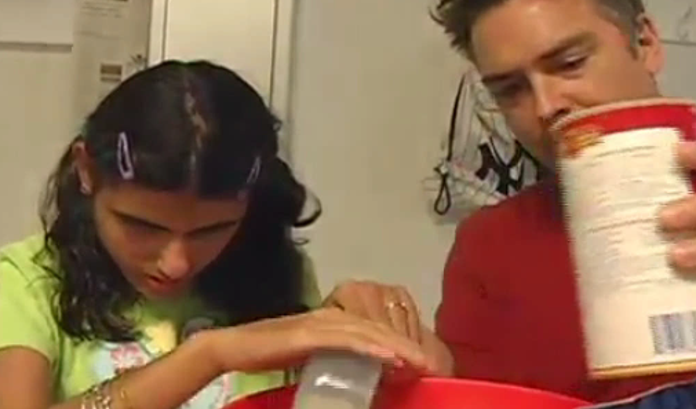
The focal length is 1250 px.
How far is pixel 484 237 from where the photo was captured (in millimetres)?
1138

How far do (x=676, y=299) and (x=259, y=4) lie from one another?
128 cm

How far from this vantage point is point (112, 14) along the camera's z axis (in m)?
1.77

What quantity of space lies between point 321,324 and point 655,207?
0.80 ft

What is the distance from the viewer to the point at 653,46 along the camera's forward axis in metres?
1.10

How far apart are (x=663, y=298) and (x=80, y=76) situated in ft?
4.47

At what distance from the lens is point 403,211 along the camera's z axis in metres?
1.83

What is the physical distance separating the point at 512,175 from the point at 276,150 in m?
0.57

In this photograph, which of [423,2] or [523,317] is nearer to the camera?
[523,317]

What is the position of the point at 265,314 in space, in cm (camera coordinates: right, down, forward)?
(-9, 11, 130)

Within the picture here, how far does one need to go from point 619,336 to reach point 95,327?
2.45ft

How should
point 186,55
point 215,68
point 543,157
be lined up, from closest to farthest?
point 543,157
point 215,68
point 186,55

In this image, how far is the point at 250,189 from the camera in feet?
4.03

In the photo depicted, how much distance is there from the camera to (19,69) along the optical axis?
1.79m

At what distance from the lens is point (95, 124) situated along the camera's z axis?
1.26m

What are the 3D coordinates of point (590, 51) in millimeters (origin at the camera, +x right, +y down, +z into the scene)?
(198, -125, 1016)

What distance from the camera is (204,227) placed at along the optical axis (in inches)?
46.5

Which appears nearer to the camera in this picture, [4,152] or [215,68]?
[215,68]

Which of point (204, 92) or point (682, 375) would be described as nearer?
point (682, 375)

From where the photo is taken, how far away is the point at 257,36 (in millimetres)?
1750

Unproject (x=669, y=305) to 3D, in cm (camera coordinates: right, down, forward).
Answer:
(14, 4, 54)

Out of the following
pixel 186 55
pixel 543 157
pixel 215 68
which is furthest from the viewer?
pixel 186 55

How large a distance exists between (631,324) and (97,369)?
2.49 feet
